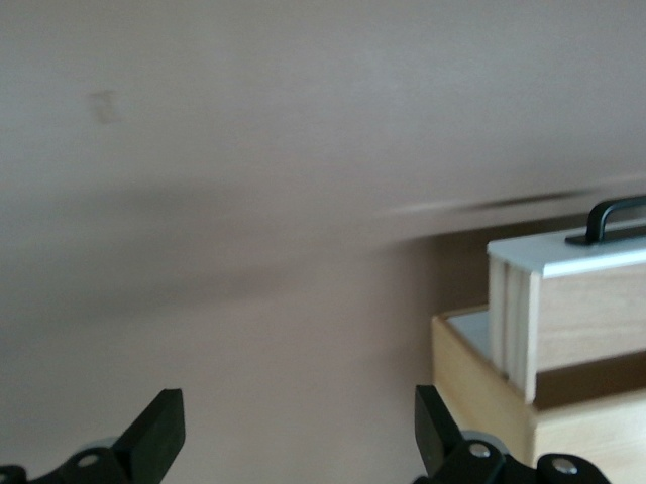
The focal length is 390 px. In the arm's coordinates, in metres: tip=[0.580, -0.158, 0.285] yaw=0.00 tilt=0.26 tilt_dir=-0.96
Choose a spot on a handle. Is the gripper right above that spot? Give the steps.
Handle: pixel (598, 217)
Where the gripper would land: (277, 227)
Error right in the image ≈ 0.269 m
Error up in the image ≈ 0.030 m
Image right, in the arm's axes = (cos(yaw), sin(yaw)) = (cos(0.00), sin(0.00)) = (1.000, 0.000)
Image up, in the arm's axes = (-sin(yaw), cos(yaw)) = (0.000, 1.000)
Move = error right × image right + error up × image up = 0.269 × (1.000, 0.000) + 0.030 × (0.000, 1.000) = (0.269, 0.030) m
New position = tip + move = (0.580, -0.158) + (0.269, 0.030) = (0.849, -0.128) m
Length of the move = √(0.269² + 0.030²) = 0.271 m
Lined up (within 0.02 m)? 0.271 ≥ 0.02, so no
